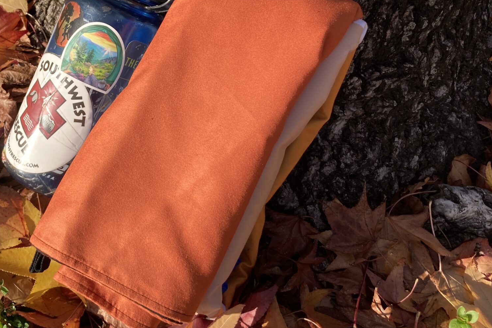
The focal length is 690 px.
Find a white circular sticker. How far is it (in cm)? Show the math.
Position in the image: (49, 120)
Edges: (32, 173), (59, 57)
Size in the image = √((59 - 32)² + (173 - 57)²) = 119 px
Real size ≈ 10.3 cm
Distance = focal length × real size / size in the image = 690 × 10.3 / 119 = 59.7 cm
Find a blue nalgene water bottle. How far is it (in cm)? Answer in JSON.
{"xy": [87, 64], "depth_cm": 58.2}
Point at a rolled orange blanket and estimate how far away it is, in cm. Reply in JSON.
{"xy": [189, 135], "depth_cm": 51.8}
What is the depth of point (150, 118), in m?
0.524
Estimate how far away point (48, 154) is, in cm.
59.6
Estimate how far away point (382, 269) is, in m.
0.598
